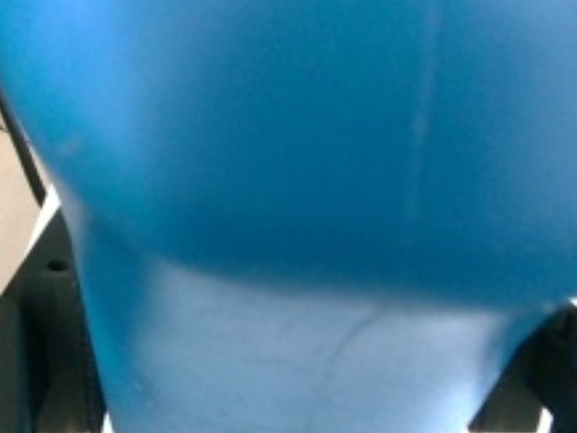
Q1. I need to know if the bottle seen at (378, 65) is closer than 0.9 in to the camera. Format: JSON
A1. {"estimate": false}

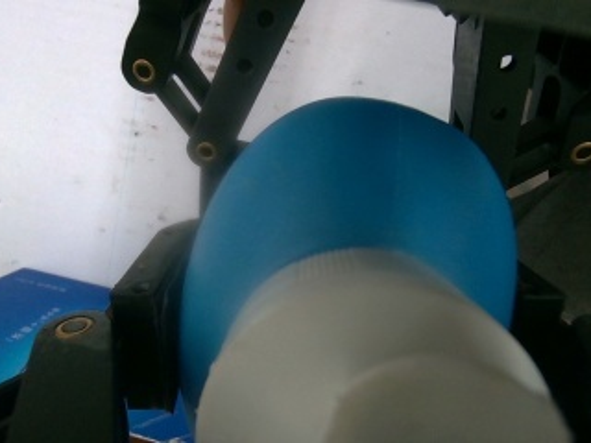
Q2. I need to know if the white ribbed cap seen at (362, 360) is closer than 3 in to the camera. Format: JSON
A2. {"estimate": true}

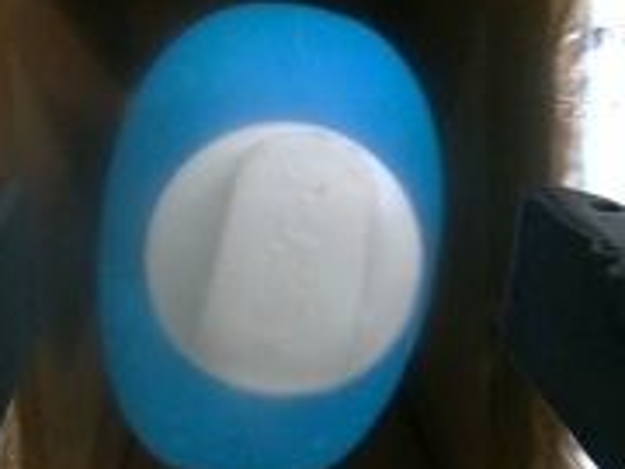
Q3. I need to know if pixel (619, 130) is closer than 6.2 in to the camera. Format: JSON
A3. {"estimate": false}

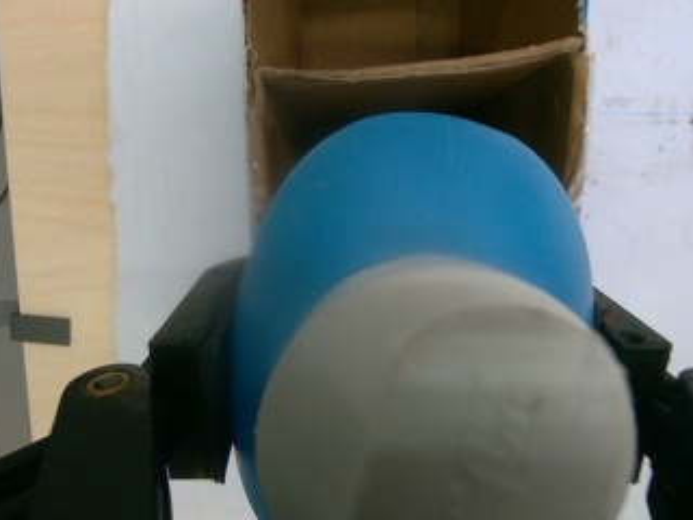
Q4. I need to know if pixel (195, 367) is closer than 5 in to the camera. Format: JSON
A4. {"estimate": true}

